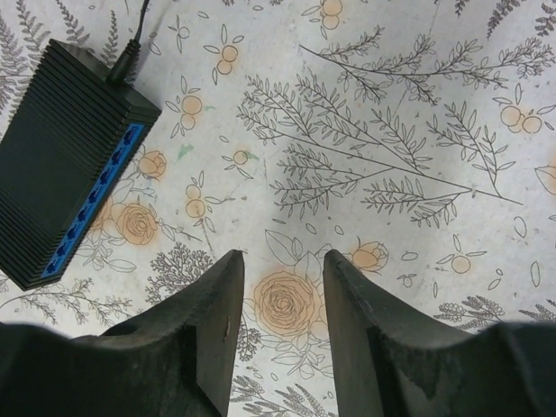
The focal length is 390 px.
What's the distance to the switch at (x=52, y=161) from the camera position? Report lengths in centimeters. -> I'd say 22.8 centimeters.
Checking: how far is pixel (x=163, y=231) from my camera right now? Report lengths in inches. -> 9.6 inches or so.
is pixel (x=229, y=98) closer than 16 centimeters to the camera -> no
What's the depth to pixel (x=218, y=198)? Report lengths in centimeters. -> 23.1 centimeters, roughly.
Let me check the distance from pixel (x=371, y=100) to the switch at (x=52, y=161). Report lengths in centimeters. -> It comes to 18.4 centimeters.
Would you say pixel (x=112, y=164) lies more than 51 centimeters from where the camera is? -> no
